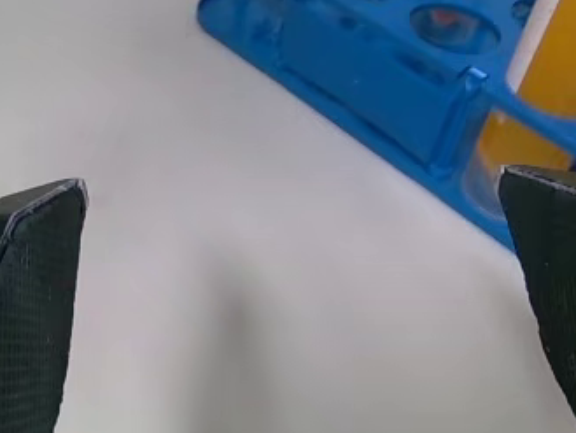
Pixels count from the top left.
If I'm looking through this camera, how far away is the spot at pixel 76,255? 9.8 cm
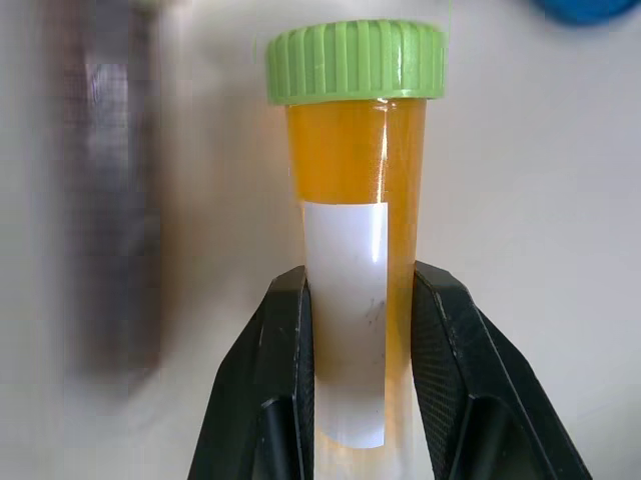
If I'm looking through this camera, how far away is the spot at pixel 160,282? 11.2 cm
